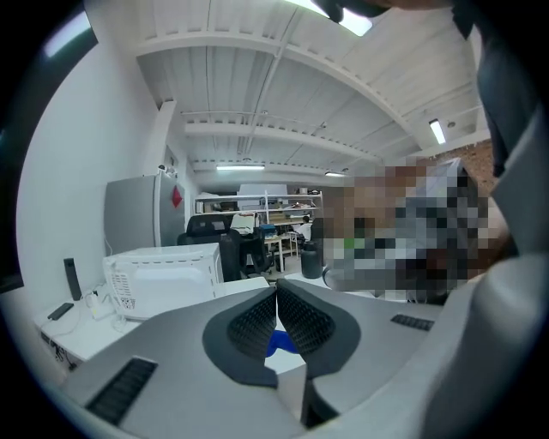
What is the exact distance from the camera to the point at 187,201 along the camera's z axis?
2.740 meters

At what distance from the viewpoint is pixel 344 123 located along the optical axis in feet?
6.883

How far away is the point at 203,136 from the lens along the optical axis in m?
2.187

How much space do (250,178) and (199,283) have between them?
398.7 cm

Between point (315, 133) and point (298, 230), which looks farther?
point (298, 230)

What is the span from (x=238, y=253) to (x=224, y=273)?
0.209m

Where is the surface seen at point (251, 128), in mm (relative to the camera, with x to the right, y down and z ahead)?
(-462, -1659, 2122)

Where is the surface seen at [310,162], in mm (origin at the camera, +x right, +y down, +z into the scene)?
(1132, -1799, 4016)

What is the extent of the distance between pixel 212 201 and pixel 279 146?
7.743ft

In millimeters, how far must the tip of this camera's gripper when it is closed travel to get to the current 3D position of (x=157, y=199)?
1018

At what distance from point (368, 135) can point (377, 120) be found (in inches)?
22.61

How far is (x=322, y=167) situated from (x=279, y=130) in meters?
2.749

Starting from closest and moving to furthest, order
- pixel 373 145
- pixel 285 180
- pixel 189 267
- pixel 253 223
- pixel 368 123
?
pixel 189 267, pixel 253 223, pixel 368 123, pixel 373 145, pixel 285 180

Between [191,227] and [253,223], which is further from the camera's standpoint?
[253,223]

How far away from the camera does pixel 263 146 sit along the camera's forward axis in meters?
2.904

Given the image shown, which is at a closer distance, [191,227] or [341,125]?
[191,227]

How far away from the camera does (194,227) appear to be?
3.144 feet

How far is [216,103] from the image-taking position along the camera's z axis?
1.492 metres

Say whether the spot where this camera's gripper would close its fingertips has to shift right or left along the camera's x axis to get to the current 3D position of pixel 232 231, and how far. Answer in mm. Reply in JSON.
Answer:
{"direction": "left", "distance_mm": 400}

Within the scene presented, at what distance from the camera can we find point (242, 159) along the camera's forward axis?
135.42 inches

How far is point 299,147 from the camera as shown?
3041mm

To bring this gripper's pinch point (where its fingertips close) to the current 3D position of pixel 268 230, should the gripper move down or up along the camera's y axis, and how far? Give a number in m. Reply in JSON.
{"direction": "down", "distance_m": 0.253}

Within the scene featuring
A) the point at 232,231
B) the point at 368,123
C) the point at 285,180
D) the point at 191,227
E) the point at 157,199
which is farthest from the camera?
the point at 285,180

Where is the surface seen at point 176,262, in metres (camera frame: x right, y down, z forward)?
(-0.326, 0.149, 0.347)

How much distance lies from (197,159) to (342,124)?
3.612 metres

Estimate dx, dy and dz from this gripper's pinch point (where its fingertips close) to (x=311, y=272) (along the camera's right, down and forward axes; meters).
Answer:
(0.202, 0.276, 0.613)

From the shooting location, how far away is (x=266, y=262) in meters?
1.816
